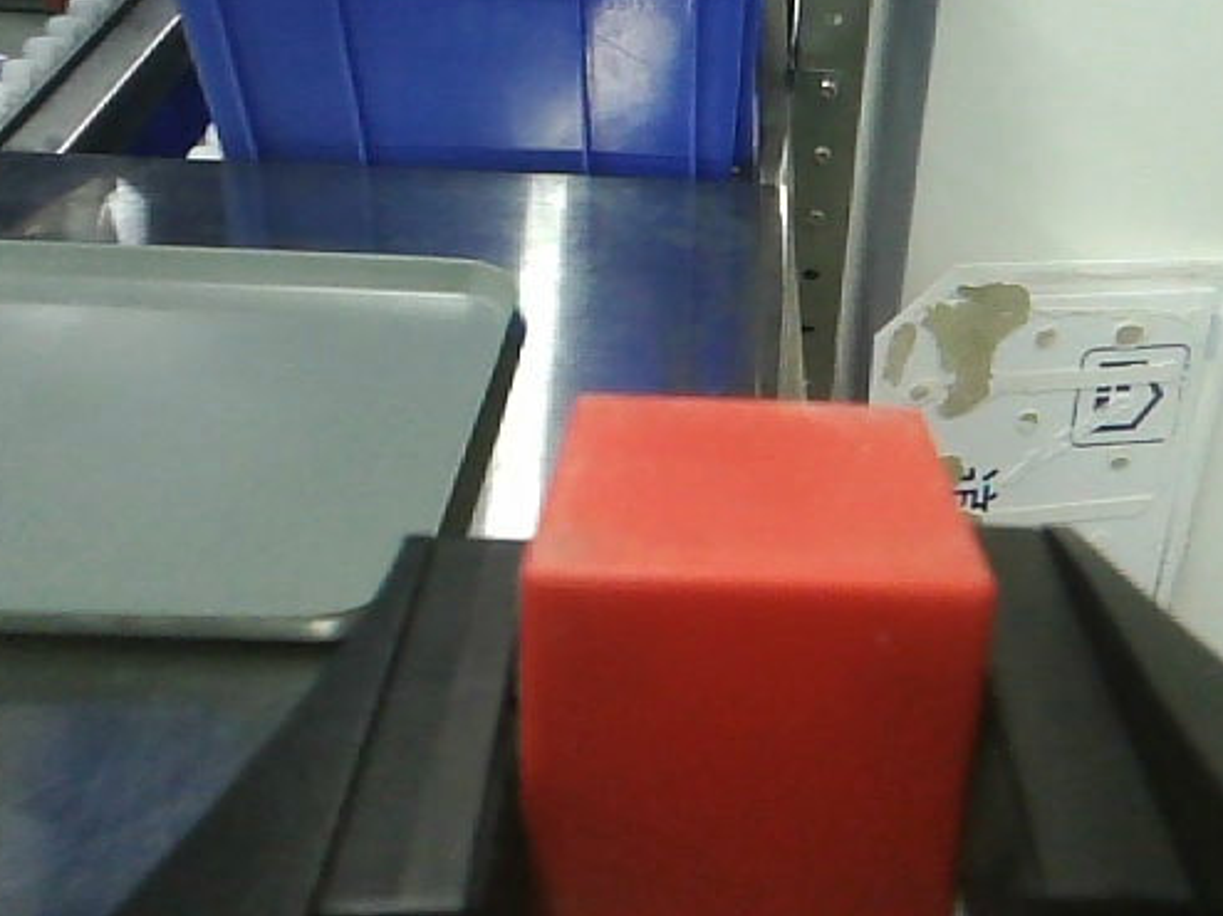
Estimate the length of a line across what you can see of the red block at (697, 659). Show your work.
True span: about 3.2 cm
Opposite edges: (524, 655), (982, 666)
Span in pixels = sqrt((982 - 524)^2 + (666 - 655)^2) = 458 px
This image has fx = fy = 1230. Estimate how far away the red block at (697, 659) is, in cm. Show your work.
Distance from the camera = focal length * true span / span in pixels = 1230 * 3.2 / 458 = 8.6 cm
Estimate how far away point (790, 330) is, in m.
0.590
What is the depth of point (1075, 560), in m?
0.107
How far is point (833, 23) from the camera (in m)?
0.827
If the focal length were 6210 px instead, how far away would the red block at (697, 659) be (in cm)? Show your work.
Distance from the camera = focal length * true span / span in pixels = 6210 * 3.2 / 458 = 43.4 cm
